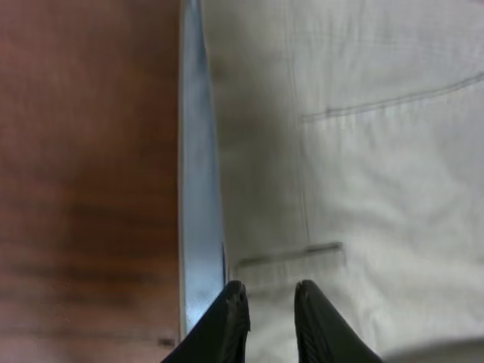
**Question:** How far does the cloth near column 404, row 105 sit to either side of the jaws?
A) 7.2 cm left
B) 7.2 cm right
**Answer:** B

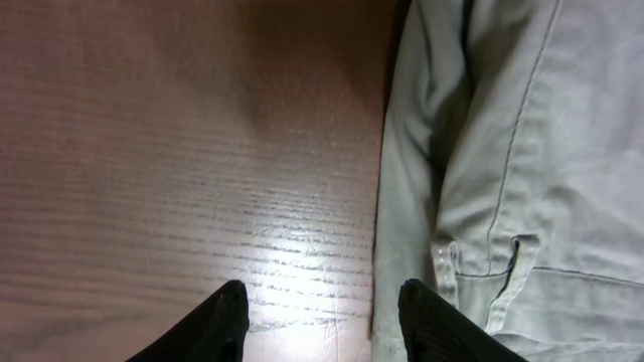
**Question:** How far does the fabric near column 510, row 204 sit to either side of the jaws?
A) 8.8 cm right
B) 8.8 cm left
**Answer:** A

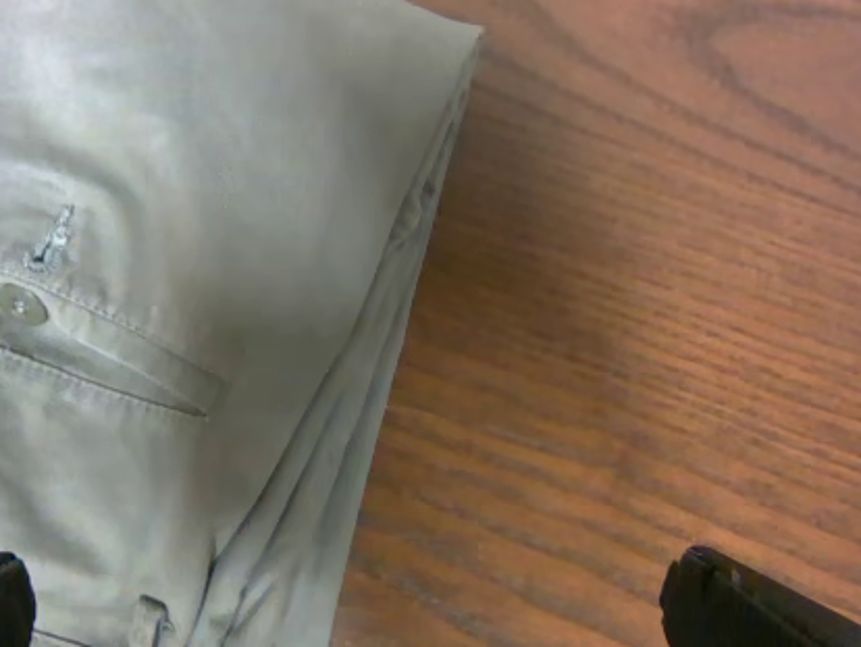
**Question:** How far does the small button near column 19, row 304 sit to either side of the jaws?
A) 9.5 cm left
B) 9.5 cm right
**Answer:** A

